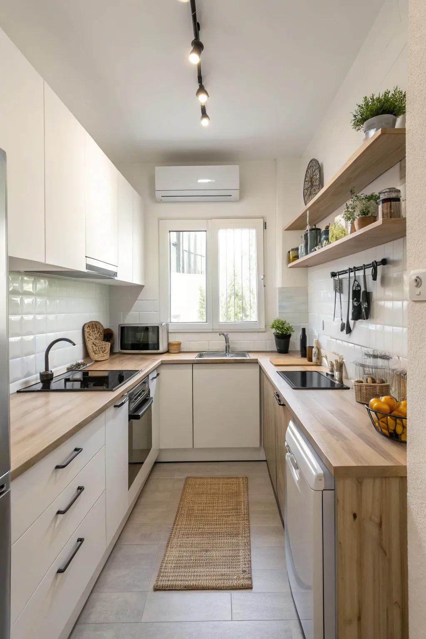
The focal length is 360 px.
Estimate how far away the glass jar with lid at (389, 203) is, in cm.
145.8
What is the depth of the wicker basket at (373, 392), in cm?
173.0
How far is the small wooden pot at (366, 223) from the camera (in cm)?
162.2
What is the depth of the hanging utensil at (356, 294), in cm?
215.4
